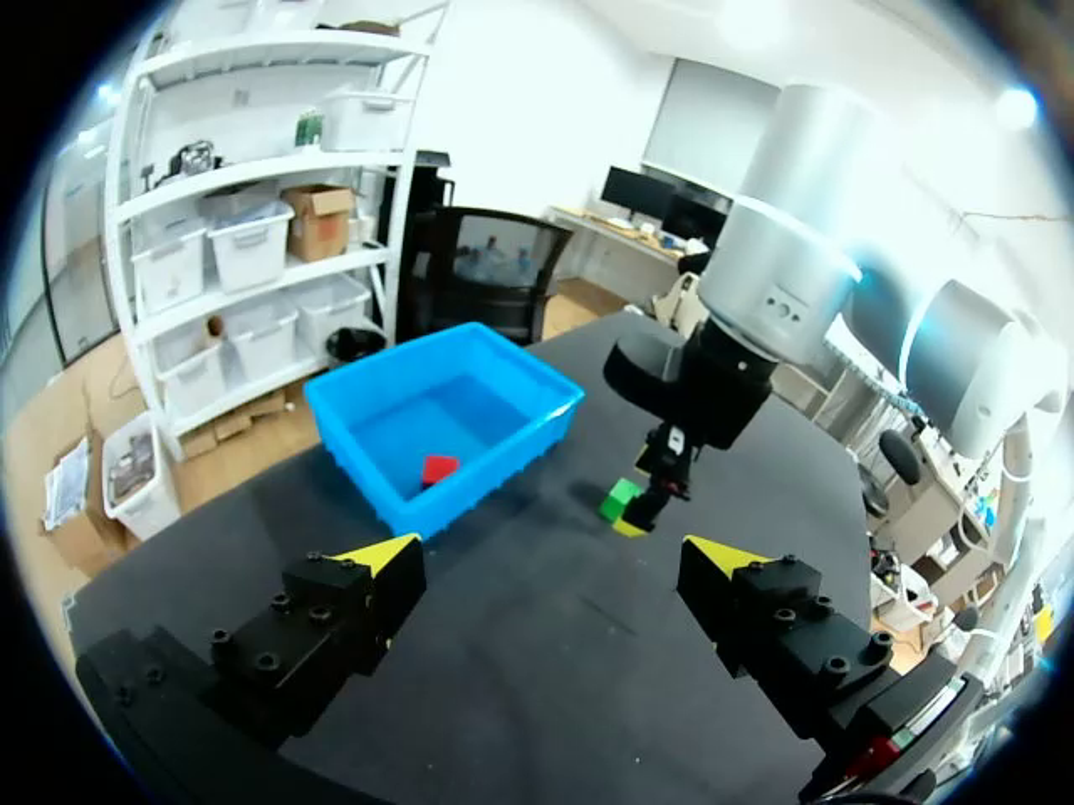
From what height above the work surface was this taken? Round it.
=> Approximately 27 cm.
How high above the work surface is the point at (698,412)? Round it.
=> Approximately 16 cm.
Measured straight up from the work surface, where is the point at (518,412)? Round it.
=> Approximately 0 cm.
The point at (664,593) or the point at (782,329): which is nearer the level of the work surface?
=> The point at (664,593).
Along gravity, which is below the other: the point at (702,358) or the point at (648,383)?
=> The point at (648,383).
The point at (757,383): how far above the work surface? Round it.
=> Approximately 20 cm.
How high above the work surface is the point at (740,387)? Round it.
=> Approximately 19 cm.
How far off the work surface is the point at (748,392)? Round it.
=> Approximately 19 cm.
